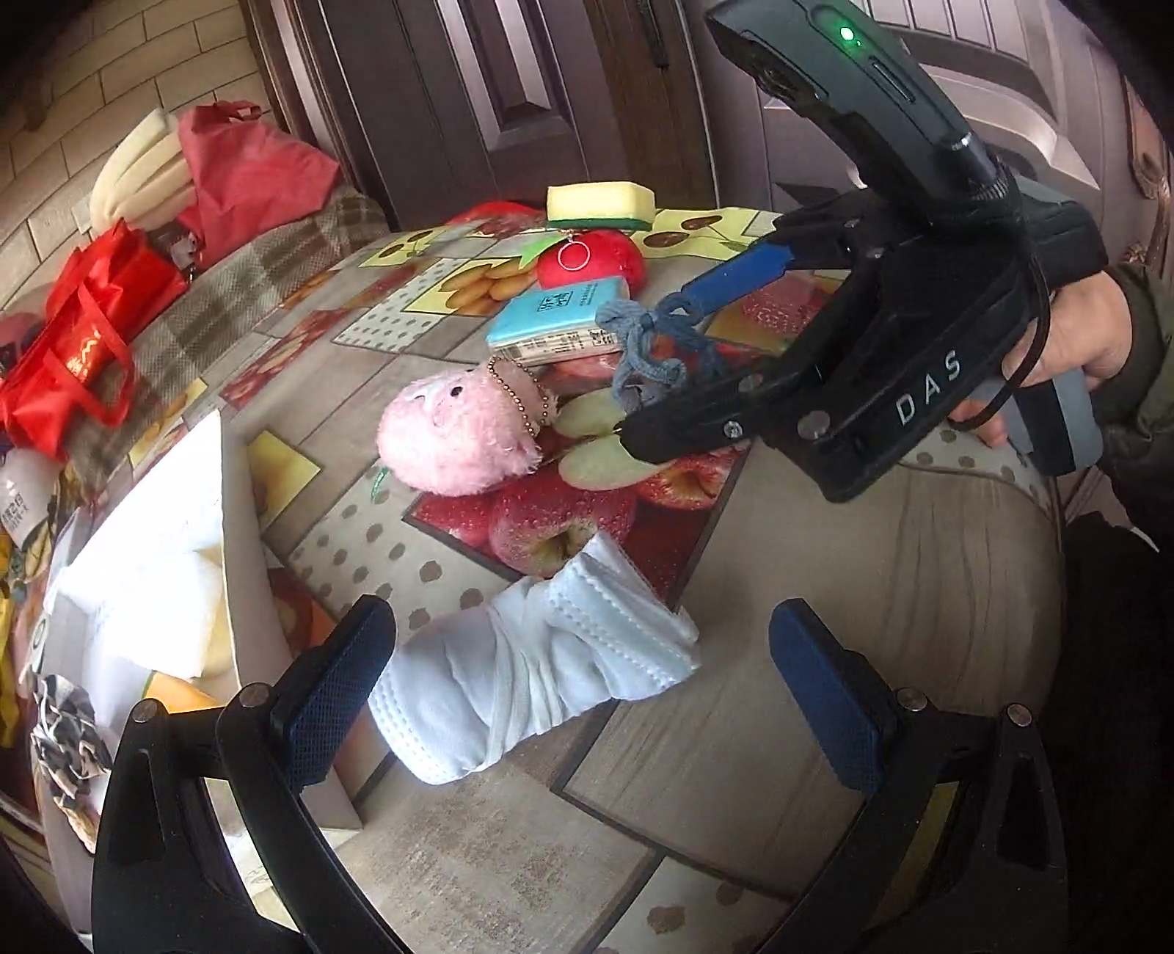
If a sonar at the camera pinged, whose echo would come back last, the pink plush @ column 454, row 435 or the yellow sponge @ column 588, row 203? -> the yellow sponge
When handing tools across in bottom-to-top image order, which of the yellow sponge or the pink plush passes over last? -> the yellow sponge
